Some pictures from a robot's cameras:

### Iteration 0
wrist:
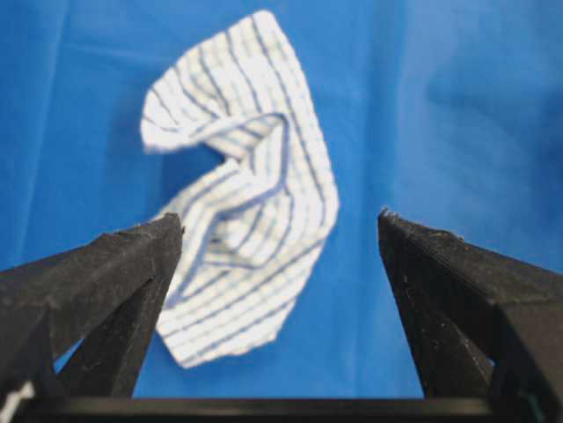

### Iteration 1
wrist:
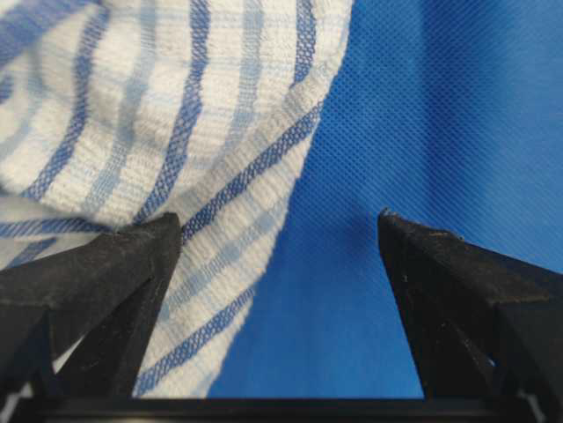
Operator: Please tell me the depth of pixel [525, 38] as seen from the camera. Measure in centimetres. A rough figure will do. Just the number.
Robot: 17
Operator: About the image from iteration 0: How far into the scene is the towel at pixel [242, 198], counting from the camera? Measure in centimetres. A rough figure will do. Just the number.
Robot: 46
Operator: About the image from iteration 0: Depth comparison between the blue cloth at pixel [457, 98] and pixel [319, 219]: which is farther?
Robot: blue cloth at pixel [457, 98]
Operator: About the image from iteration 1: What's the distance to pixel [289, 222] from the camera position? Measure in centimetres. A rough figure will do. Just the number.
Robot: 17
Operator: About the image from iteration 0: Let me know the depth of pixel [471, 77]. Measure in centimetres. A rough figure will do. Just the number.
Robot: 54
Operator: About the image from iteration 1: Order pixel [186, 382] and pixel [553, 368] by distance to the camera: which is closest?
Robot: pixel [553, 368]
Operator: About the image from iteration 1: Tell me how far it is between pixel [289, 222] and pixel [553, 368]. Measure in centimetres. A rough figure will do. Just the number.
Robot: 10
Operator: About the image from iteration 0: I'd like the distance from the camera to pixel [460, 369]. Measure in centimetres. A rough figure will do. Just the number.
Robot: 12
